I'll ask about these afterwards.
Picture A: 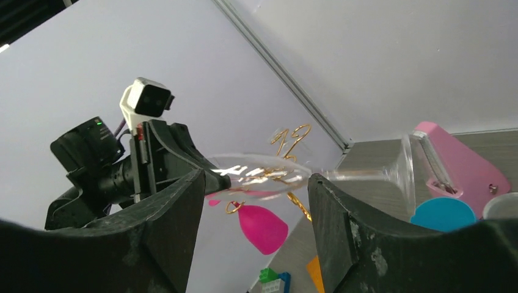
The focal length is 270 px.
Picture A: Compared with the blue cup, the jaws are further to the left in the image.
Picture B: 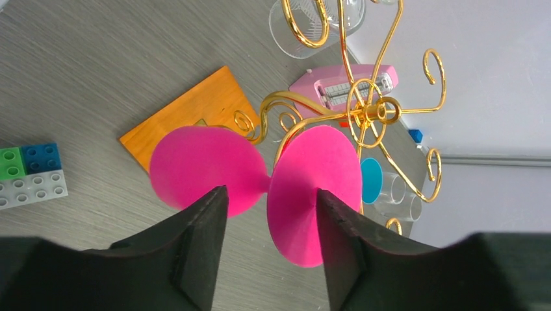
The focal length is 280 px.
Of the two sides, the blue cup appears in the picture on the right.
